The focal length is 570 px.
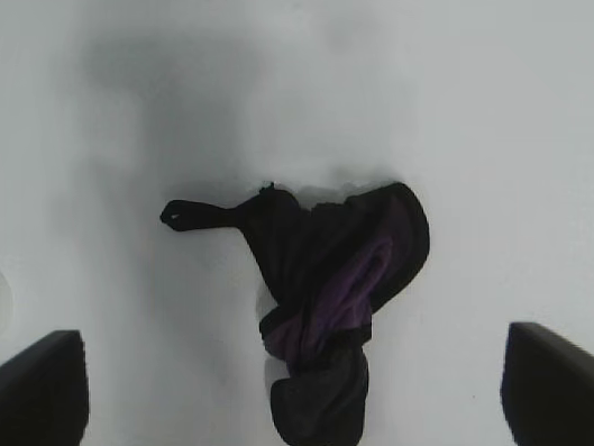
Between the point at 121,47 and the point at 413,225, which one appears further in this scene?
the point at 121,47

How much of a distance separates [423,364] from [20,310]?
0.231 meters

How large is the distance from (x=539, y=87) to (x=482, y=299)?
9.5 cm

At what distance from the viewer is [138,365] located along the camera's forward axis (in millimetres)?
314

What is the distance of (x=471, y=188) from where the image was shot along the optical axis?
26.1 centimetres

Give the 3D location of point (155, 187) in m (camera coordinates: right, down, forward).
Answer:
(-0.076, -0.019, 0.308)

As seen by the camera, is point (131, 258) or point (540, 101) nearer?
point (540, 101)

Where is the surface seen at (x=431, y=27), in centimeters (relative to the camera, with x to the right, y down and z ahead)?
(6.1, -8.9, 26.5)

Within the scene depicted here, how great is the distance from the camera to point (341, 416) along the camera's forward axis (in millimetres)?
277

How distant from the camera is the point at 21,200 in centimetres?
33.5

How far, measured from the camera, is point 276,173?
28.7 centimetres

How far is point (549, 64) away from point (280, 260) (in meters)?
0.149

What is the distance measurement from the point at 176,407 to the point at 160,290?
0.206ft

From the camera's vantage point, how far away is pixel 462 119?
0.261 meters

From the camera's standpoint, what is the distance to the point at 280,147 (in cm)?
28.6

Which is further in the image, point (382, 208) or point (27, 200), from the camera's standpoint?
point (27, 200)

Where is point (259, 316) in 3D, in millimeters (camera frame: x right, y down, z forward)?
(-19, 47, 291)

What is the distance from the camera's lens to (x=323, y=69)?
11.00 inches

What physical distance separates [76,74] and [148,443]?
20.8 cm

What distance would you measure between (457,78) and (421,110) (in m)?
0.021

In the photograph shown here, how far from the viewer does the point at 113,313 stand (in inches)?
12.52
